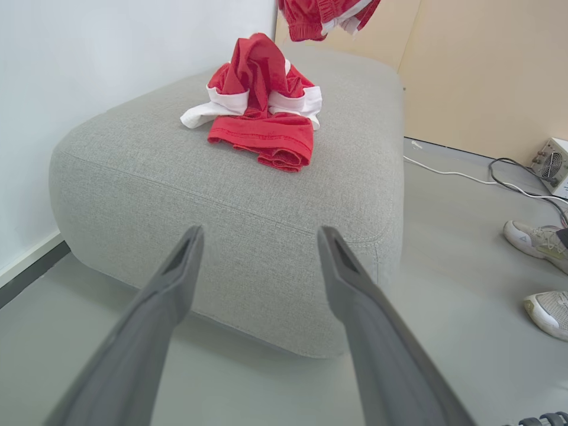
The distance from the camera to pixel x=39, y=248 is 556 mm.
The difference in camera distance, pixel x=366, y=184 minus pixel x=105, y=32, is -156 mm.
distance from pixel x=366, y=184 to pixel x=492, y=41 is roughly 1207 mm
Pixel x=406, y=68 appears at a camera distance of 1316 mm.
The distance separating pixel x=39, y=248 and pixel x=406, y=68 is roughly 1483 mm.
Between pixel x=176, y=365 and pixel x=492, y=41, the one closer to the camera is pixel x=176, y=365.
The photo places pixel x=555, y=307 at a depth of 693 mm.
